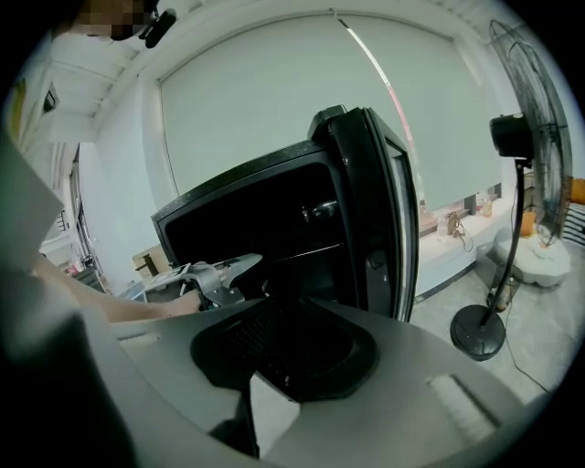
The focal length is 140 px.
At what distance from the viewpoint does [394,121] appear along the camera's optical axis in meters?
0.59

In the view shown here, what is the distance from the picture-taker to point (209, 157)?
755mm

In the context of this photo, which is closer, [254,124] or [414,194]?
[414,194]

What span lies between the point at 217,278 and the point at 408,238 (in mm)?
489

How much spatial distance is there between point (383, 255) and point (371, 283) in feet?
0.15

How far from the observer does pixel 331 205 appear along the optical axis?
212 mm

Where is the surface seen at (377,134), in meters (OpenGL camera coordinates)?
(0.074, 0.085, -0.094)

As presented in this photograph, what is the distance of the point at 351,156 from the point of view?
0.388ft

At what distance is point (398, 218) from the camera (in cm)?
11.2

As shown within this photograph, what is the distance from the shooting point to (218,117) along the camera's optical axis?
0.68m

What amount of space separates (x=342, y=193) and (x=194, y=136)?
3.675 feet

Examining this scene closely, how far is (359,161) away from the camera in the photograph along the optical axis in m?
0.12

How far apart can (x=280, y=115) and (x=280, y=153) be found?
76.3 cm

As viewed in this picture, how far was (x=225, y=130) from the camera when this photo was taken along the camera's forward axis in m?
0.70

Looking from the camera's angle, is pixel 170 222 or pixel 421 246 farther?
pixel 421 246

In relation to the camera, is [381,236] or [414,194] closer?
[381,236]

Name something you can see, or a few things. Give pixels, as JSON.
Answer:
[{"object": "shelf", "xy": [306, 249]}, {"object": "standing fan", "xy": [521, 186]}, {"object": "fridge", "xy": [275, 211]}]

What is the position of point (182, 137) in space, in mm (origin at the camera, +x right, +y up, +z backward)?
(-811, 697, -729)
